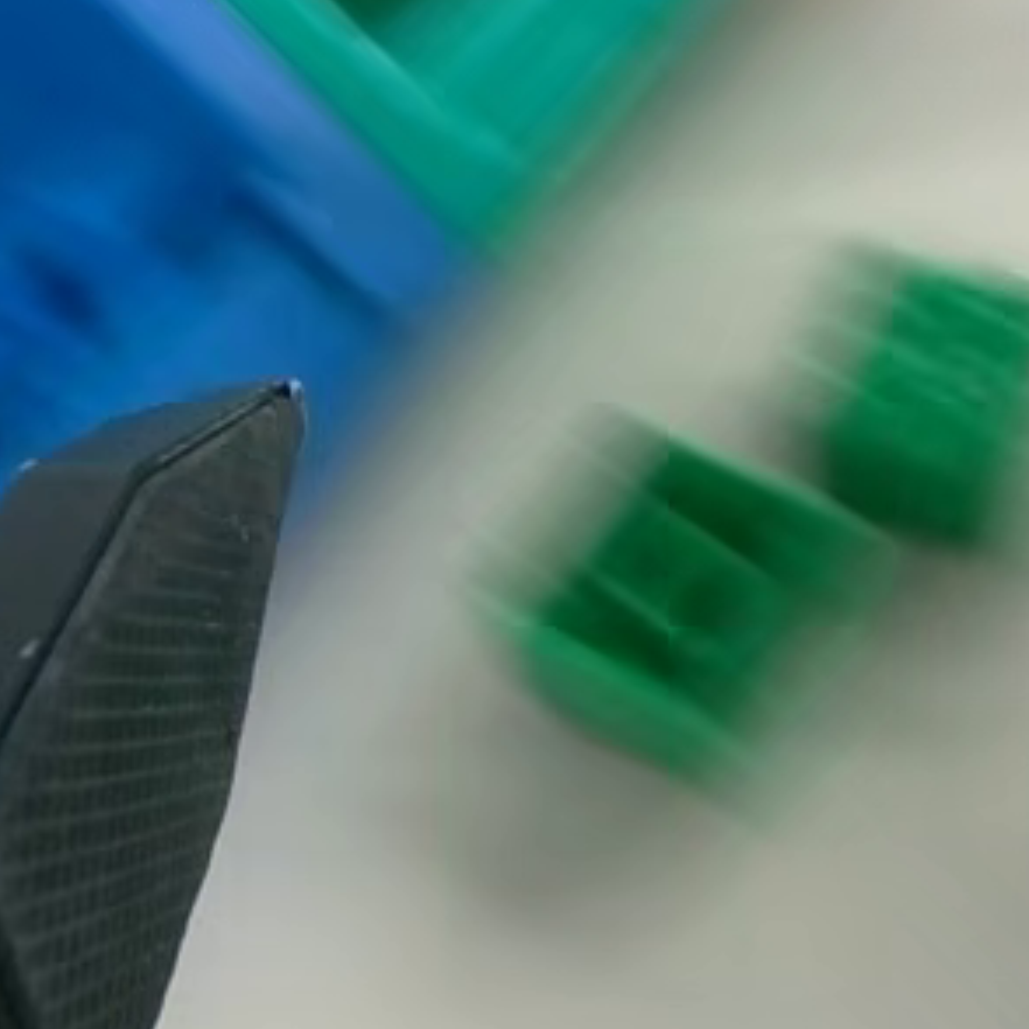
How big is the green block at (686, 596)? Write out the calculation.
Physical span: about 3.7 cm
Edges: (593, 727), (770, 479)
Span in the image = sqrt((770 - 593)^2 + (727 - 479)^2) = 305 px
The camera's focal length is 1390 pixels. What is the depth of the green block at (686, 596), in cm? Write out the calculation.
Depth = focal length * physical span / span in the image = 1390 * 3.7 / 305 = 16.9 cm
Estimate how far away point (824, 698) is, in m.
0.169
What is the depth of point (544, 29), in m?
0.221
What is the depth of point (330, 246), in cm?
18.2
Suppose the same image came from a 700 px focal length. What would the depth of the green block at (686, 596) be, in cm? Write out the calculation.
Depth = focal length * physical span / span in the image = 700 * 3.7 / 305 = 8.5 cm
